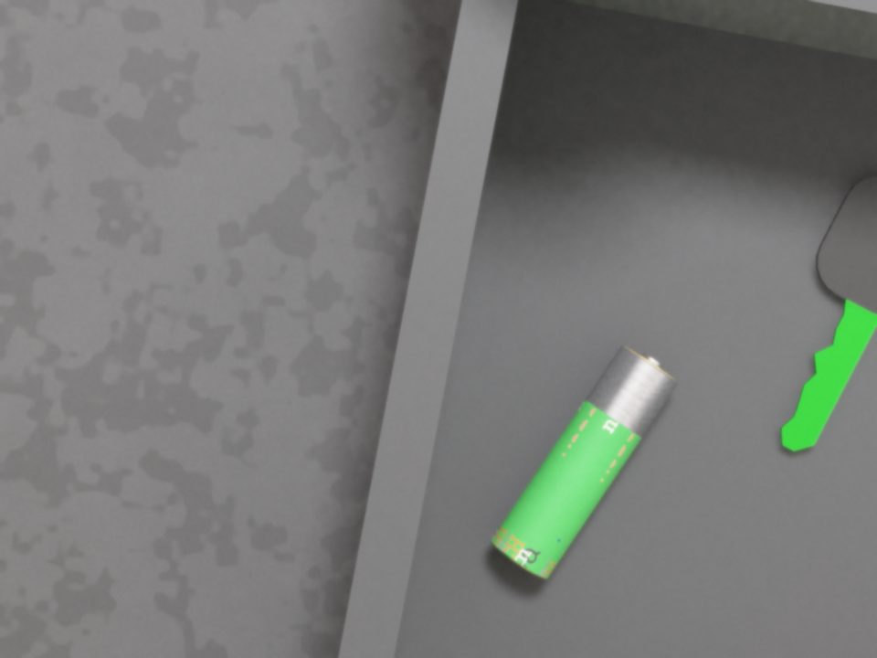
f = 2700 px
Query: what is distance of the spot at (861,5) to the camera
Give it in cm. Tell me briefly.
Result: 50 centimetres or so.
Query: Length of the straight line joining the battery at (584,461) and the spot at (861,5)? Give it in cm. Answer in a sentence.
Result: It comes to 12 centimetres.
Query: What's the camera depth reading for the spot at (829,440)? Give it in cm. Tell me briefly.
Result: Close to 57 centimetres.
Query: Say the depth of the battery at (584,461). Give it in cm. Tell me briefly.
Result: Around 56 centimetres.
